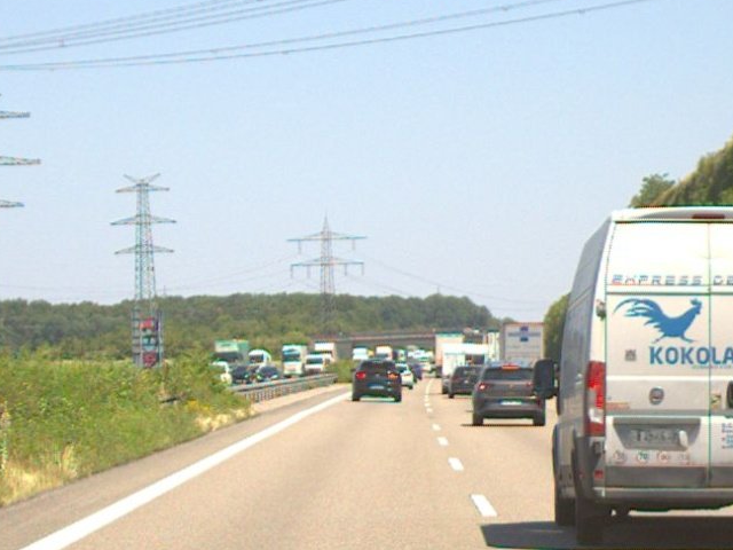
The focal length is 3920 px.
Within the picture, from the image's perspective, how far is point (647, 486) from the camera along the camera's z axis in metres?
29.9

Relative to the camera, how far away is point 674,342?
3004cm

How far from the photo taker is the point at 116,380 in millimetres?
63665

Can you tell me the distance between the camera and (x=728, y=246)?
99.0ft

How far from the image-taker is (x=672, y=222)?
30.2m

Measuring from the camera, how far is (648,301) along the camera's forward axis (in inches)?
1182
